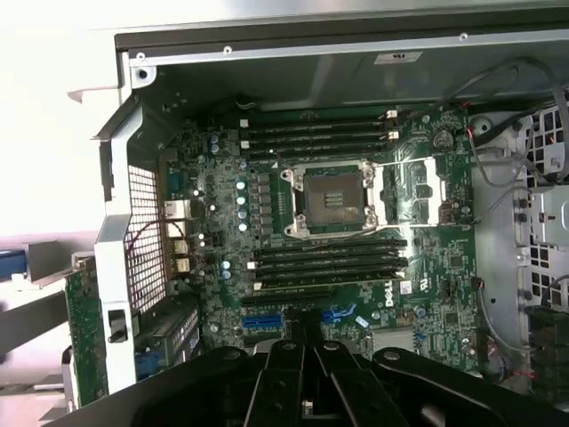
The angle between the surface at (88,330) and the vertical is 6 degrees.
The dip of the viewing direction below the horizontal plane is 89 degrees.
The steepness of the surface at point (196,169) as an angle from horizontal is 1 degree.
